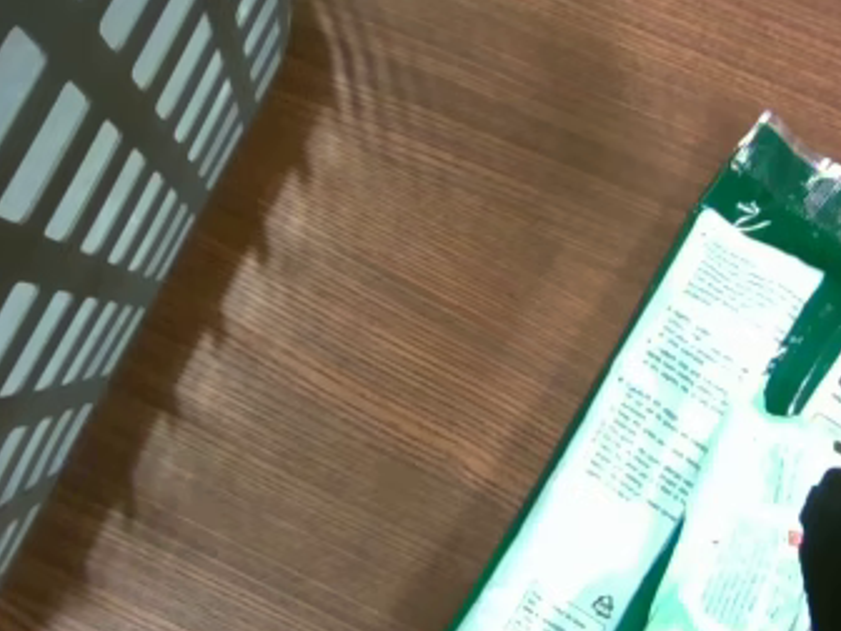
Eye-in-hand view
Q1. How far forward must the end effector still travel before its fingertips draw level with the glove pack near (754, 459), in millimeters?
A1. 146 millimeters

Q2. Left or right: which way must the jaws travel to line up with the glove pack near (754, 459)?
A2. right

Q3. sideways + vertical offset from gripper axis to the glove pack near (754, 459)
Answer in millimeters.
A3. 129 millimeters right / 120 millimeters down

